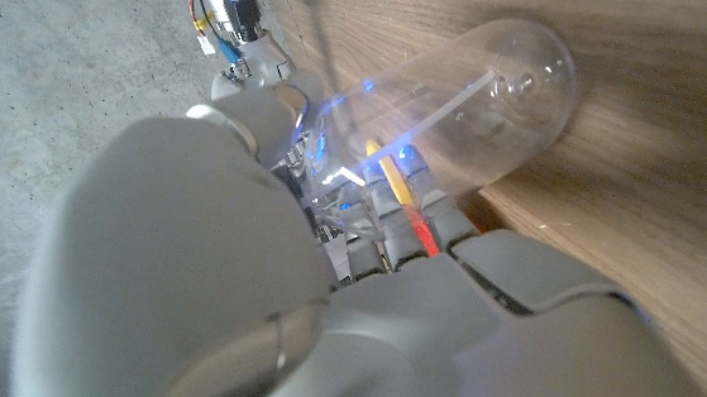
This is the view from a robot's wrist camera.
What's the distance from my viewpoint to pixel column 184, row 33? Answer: ~72 cm
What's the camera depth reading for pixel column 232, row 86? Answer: ~38 cm
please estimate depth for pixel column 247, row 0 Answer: ~33 cm
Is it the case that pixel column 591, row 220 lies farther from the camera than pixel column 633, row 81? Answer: yes
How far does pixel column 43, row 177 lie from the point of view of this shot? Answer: ~76 cm
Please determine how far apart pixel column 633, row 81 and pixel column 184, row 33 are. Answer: ~88 cm
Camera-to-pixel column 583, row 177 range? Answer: ~12 cm
